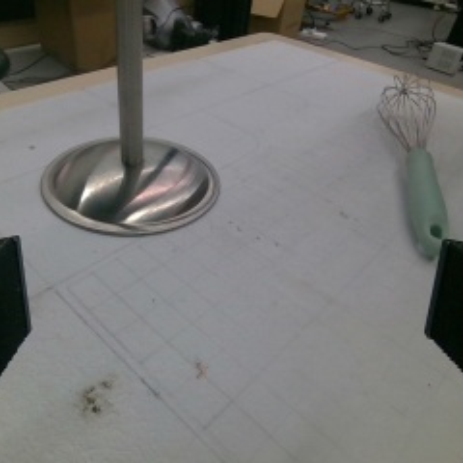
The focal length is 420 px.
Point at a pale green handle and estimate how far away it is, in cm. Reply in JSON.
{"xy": [425, 197], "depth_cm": 32.9}
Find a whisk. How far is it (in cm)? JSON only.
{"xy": [408, 97], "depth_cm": 55.3}
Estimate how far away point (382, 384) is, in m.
0.22
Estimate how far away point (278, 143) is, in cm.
42.4
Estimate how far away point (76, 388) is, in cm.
20.5
